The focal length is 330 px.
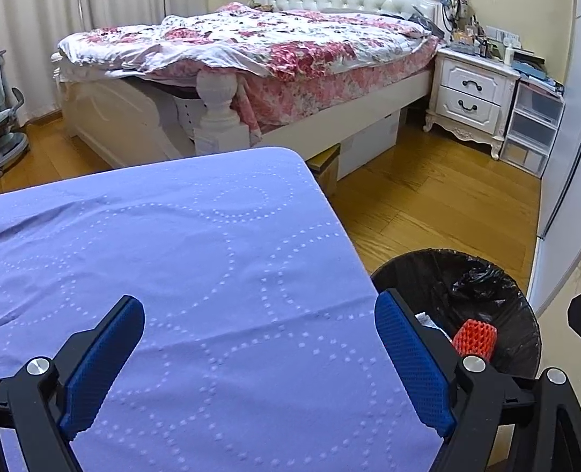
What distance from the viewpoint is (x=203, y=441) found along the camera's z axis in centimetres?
15.8

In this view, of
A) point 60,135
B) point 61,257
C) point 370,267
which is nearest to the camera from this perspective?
point 61,257

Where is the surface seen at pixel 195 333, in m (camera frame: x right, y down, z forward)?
(-0.064, 0.068, 0.214)

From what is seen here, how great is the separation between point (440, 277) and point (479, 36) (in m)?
2.001

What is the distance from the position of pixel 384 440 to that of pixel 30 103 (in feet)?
9.968

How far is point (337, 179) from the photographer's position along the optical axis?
1.416 m

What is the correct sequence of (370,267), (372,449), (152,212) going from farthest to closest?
1. (370,267)
2. (152,212)
3. (372,449)

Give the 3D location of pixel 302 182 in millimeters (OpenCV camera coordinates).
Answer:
(14, -57, 349)

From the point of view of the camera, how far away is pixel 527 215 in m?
1.291

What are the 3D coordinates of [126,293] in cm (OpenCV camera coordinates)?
(-12.9, 4.8, 23.7)

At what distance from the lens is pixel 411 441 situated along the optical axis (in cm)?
15.7

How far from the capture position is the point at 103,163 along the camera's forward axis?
5.188ft

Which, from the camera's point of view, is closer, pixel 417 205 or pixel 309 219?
pixel 309 219

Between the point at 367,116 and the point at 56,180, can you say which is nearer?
the point at 367,116

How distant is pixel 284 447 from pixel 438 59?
203.5 centimetres

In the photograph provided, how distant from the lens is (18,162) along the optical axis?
1.624 m

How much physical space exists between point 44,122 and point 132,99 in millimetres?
1982

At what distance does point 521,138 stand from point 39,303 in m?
2.173

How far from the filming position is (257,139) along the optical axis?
29.99 inches

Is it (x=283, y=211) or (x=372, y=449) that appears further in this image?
(x=283, y=211)

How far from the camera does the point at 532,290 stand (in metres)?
0.939

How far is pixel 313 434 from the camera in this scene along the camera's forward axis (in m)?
0.164

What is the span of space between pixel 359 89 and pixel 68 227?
1.116 meters
